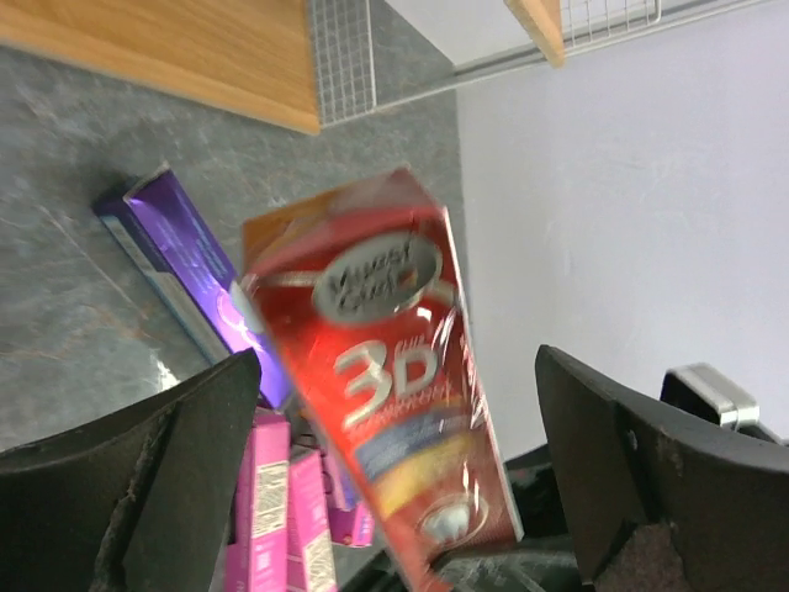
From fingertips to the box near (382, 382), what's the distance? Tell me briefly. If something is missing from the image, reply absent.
It's 0.4 in.

